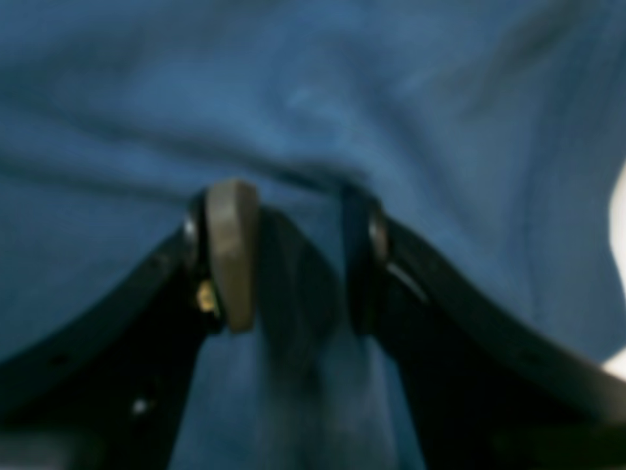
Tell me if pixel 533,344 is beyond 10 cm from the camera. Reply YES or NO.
NO
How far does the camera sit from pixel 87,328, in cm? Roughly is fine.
I'd estimate 6 cm.
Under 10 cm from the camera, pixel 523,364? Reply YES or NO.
YES
